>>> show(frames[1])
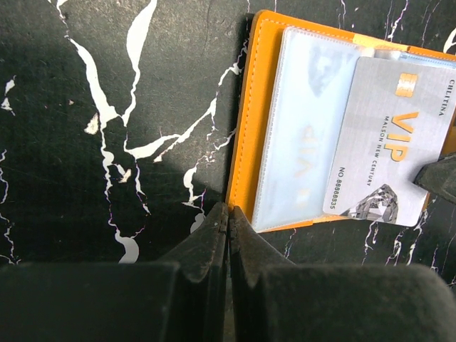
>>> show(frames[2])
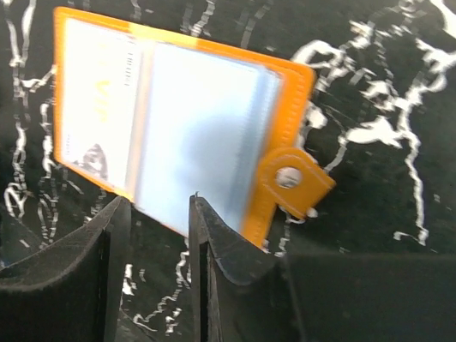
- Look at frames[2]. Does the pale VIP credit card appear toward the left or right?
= left
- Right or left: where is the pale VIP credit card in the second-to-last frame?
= right
